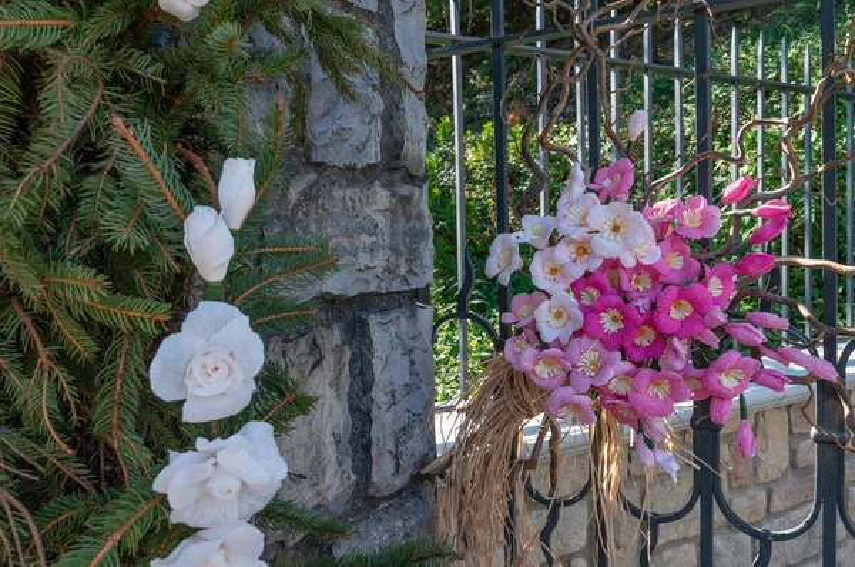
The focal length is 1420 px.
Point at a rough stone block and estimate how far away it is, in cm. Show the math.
Location: (319, 425)
Edges: (315, 328), (324, 509)
Span in pixels = √((324 - 315)² + (509 - 328)²) = 181 px
Real span ≈ 29.9 cm
Depth = focal length × real span / span in pixels = 1420 × 29.9 / 181 = 234.6 cm
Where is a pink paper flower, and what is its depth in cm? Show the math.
Location: (730, 375)
Edges: (707, 389), (753, 359)
Span in pixels = √((753 - 707)² + (389 - 359)²) = 55 px
Real span ≈ 8.9 cm
Depth = focal length × real span / span in pixels = 1420 × 8.9 / 55 = 229.8 cm
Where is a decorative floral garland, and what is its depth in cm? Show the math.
Location: (640, 308)
Edges: (503, 234), (837, 379)
Span in pixels = √((837 - 503)² + (379 - 234)²) = 364 px
Real span ≈ 59.9 cm
Depth = focal length × real span / span in pixels = 1420 × 59.9 / 364 = 233.7 cm
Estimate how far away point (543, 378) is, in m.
2.356
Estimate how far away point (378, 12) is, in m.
2.451
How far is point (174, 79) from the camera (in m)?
1.908
